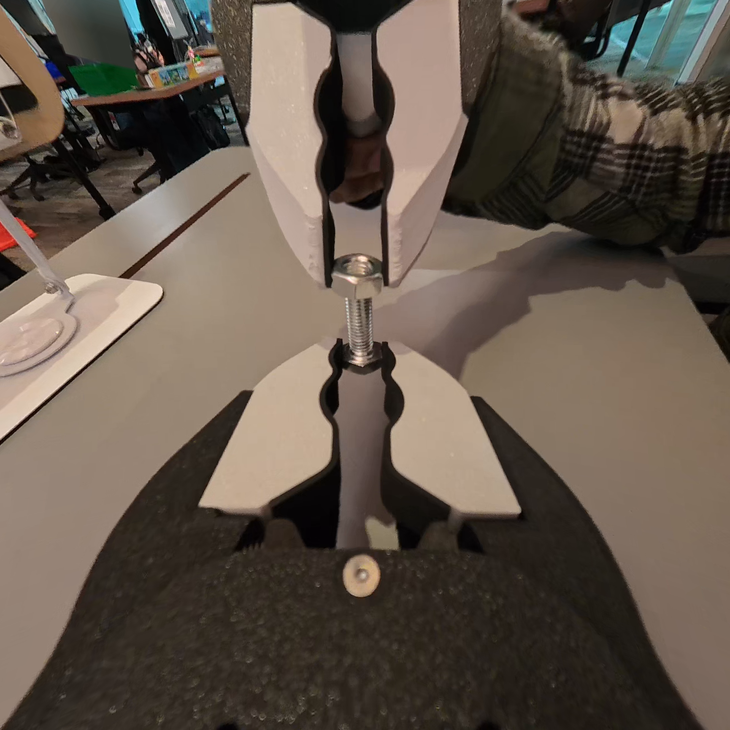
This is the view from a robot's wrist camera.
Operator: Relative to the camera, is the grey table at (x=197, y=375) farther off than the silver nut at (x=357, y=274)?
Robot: Yes.
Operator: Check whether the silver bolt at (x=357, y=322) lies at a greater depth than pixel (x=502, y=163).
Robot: No.
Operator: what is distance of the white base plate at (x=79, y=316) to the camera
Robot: 33.4 cm.
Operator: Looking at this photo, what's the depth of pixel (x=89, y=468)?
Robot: 21.8 cm.
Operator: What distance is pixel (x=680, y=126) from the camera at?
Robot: 20.9 cm.
